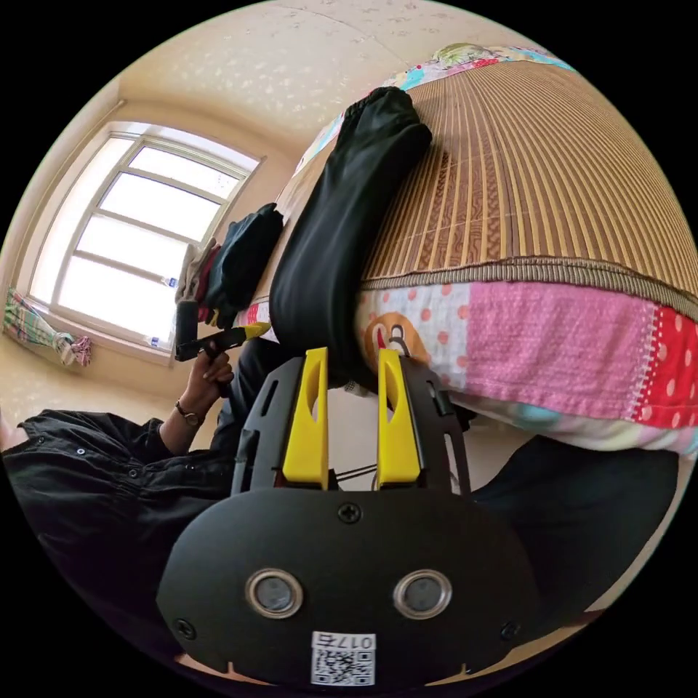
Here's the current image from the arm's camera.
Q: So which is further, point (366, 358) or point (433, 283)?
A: Point (366, 358).
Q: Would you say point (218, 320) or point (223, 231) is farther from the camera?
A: Point (223, 231).
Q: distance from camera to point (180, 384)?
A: 147.2 cm.
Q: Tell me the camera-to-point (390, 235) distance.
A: 20.7 cm.
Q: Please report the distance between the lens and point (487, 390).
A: 13.0 cm.
